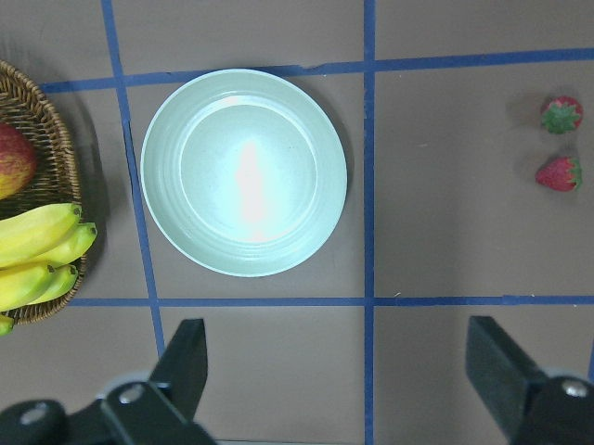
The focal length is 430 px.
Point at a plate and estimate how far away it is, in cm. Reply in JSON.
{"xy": [244, 166], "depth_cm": 42.5}
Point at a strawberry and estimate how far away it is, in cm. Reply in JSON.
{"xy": [560, 175], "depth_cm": 38.2}
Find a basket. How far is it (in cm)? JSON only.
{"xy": [25, 107], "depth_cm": 42.4}
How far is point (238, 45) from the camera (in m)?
0.399
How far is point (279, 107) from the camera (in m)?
0.401
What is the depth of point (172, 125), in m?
0.408
